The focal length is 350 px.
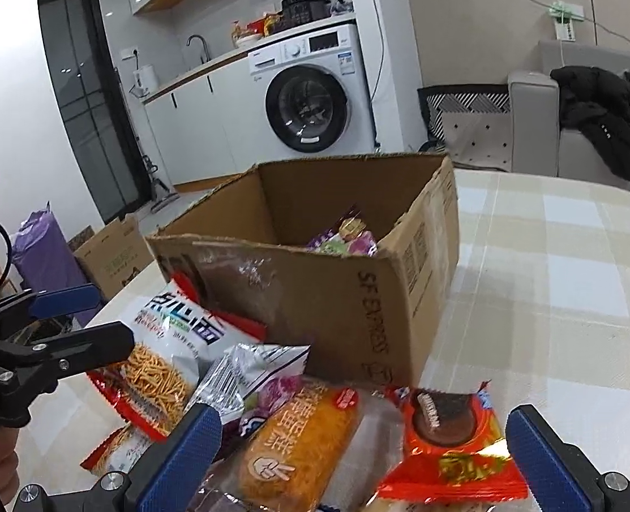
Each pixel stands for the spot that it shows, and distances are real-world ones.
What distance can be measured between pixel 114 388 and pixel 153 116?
12.425ft

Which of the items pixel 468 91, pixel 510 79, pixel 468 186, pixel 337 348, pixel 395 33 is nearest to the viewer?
pixel 337 348

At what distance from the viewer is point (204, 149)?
10.170ft

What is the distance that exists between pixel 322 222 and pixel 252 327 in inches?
6.92

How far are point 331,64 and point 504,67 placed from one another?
1.43m

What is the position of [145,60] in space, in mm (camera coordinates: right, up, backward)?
(-1918, 2203, -3055)

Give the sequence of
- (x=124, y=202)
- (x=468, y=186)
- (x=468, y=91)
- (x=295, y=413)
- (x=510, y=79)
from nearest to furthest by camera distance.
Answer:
(x=295, y=413) < (x=468, y=186) < (x=510, y=79) < (x=468, y=91) < (x=124, y=202)

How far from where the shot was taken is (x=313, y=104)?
2.29 m

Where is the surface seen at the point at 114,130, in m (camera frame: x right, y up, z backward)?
(-2.089, 1.359, -2.986)

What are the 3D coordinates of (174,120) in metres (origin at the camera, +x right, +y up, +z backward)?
(-1.412, 1.378, -3.074)

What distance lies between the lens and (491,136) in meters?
2.45

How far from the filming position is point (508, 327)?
238mm

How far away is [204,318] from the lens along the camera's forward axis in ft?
0.67

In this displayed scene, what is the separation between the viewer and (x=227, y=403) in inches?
6.45

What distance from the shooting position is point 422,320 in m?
0.20

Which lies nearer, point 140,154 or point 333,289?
point 333,289

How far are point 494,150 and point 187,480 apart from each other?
117.40 inches

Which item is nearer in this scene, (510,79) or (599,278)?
(599,278)

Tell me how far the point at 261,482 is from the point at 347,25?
88.54 inches

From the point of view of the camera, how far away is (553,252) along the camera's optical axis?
0.992 ft

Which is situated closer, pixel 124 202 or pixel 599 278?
pixel 599 278

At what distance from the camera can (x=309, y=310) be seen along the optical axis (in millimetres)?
204

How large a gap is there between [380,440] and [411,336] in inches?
2.84
